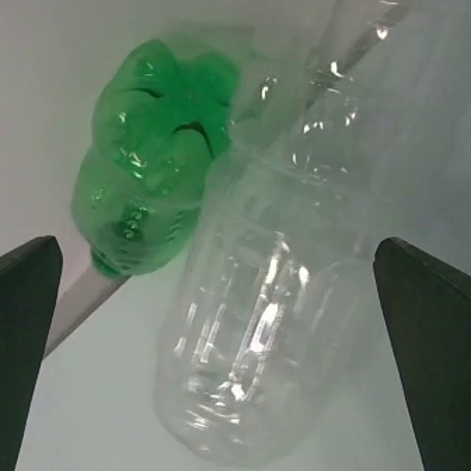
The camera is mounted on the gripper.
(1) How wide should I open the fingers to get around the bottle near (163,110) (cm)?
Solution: 4.3 cm
